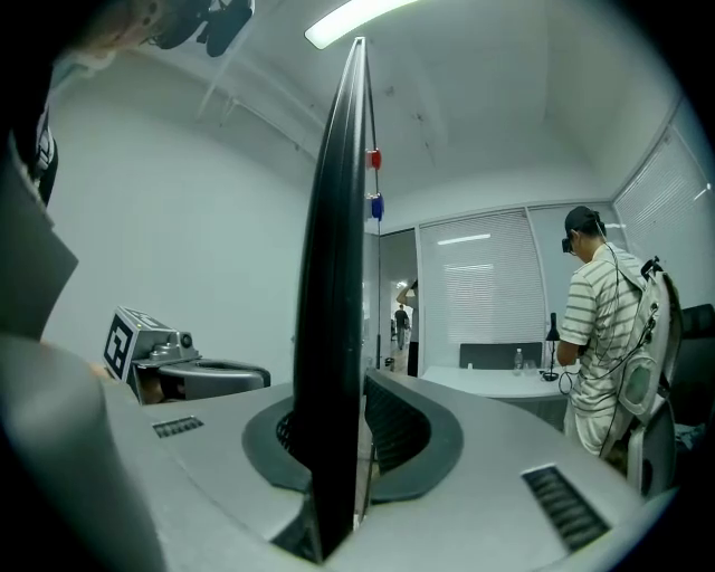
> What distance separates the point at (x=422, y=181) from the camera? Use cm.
Maybe 193.7 cm.
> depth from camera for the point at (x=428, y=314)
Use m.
It's about 1.718 m away.
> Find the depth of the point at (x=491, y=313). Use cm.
The point at (x=491, y=313) sits about 138.6 cm away.
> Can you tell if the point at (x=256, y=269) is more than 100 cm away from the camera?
yes
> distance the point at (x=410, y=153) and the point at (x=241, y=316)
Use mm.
Close to 2893 mm.
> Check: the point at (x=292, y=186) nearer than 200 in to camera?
yes
